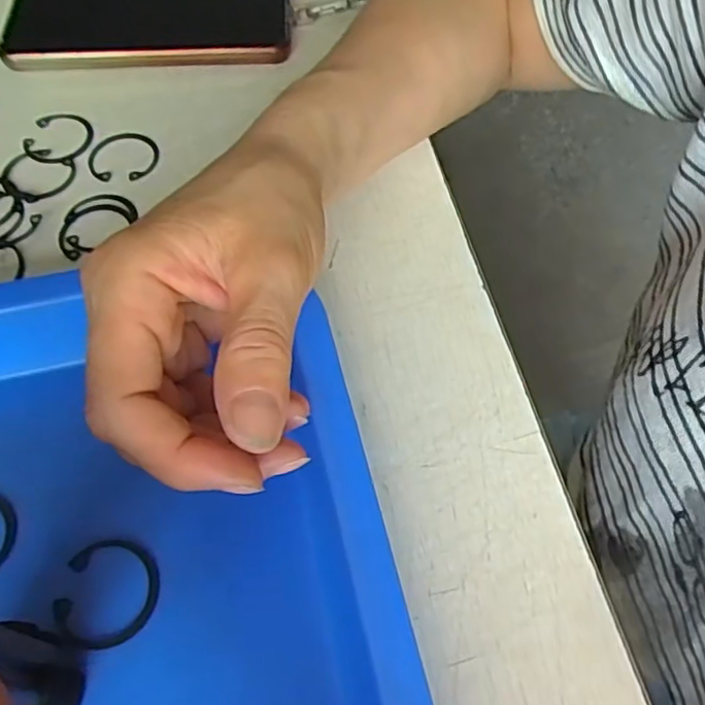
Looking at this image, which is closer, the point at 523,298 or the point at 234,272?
the point at 234,272

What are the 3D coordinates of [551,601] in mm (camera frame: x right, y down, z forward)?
(69, 87, 227)

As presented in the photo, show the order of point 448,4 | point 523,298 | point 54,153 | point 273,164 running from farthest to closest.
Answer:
1. point 523,298
2. point 54,153
3. point 448,4
4. point 273,164

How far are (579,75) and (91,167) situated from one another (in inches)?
9.76

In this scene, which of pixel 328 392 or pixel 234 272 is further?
pixel 328 392

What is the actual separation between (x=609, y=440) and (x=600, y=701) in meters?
0.097

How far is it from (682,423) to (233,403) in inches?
5.94

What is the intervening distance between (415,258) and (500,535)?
13.1 centimetres

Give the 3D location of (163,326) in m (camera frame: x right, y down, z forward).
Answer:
(-0.053, -0.007, 0.184)

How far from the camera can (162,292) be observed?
18.4cm

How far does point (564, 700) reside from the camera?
0.212 metres

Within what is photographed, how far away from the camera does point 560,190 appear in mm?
1305

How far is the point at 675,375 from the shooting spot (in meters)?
0.225

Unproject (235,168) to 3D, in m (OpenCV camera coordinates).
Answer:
(-0.037, -0.058, 0.205)

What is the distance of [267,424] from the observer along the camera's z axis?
16.8cm

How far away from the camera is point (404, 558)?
0.235 metres

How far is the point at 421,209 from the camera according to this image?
1.047 ft

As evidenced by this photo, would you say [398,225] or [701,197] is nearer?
[701,197]

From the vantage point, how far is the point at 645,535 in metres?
0.245

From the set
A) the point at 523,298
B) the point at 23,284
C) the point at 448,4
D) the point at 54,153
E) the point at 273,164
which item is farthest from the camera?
the point at 523,298

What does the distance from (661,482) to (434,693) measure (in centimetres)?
10.8

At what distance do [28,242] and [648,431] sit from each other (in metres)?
0.282

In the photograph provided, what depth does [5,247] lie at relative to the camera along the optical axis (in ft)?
1.001
